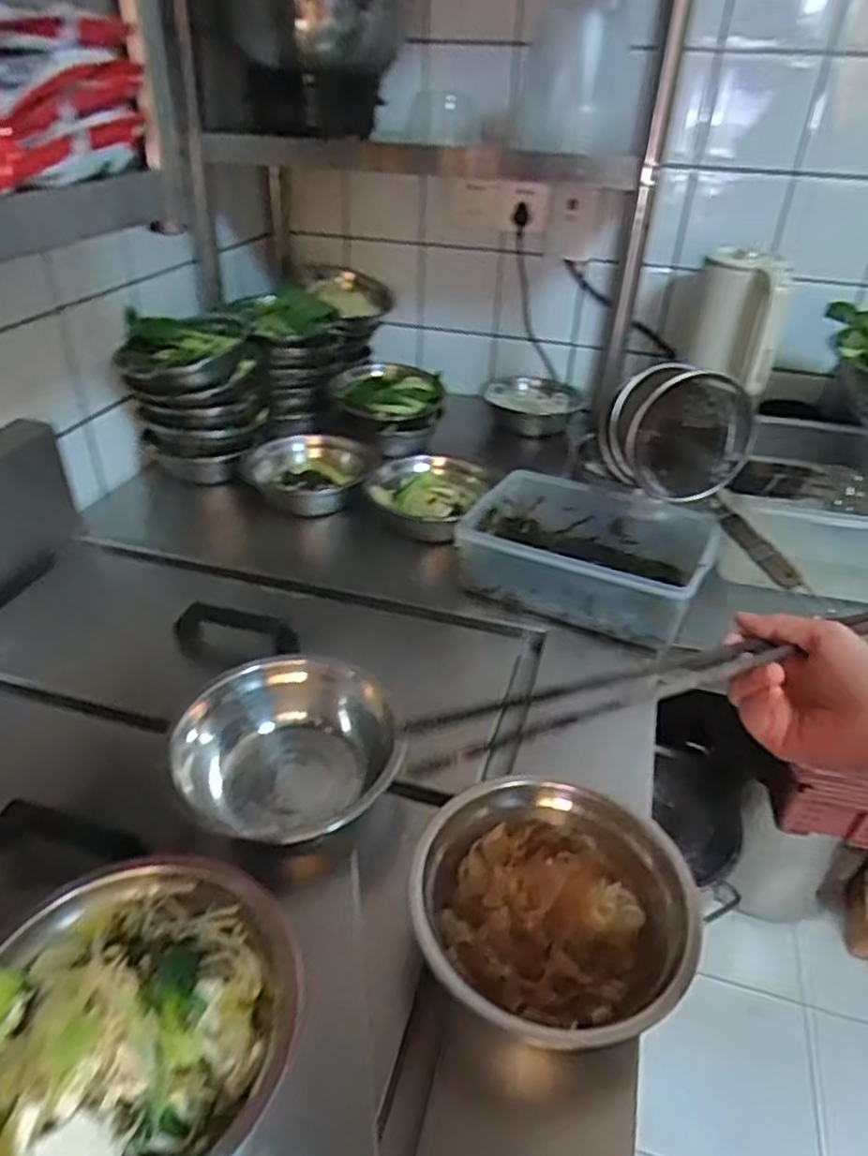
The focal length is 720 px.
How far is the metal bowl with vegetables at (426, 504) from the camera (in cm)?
100.2
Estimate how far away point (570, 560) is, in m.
0.83
